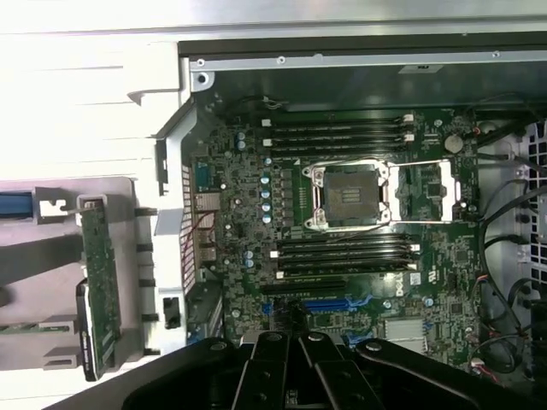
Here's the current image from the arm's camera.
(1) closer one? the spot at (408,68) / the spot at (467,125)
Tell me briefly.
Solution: The spot at (408,68) is closest.
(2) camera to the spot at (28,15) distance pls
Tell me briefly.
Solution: It's about 0.363 meters away.
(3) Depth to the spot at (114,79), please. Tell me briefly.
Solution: About 0.367 meters.
